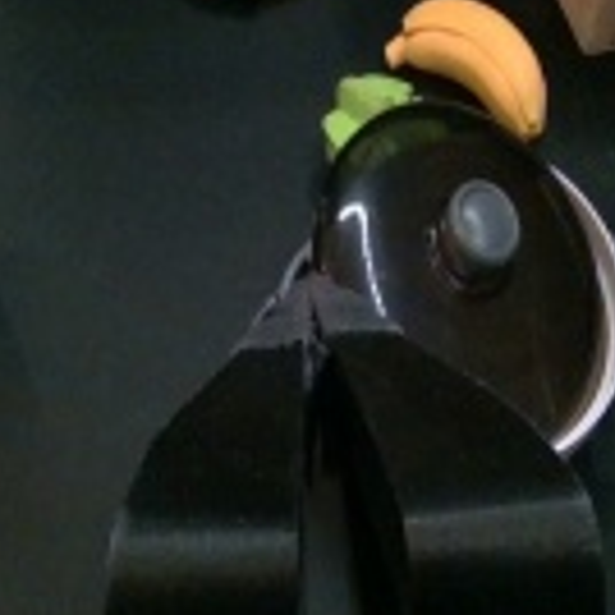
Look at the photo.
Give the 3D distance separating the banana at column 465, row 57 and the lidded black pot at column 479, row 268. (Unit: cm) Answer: 14.7
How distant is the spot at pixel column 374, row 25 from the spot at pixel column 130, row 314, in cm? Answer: 20.7
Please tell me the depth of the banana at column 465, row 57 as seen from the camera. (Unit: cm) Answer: 39.1
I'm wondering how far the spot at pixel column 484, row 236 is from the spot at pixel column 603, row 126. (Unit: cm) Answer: 17.6
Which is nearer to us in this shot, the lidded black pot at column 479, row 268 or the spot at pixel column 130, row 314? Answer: lidded black pot at column 479, row 268
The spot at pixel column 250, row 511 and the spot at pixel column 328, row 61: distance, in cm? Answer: 39.6
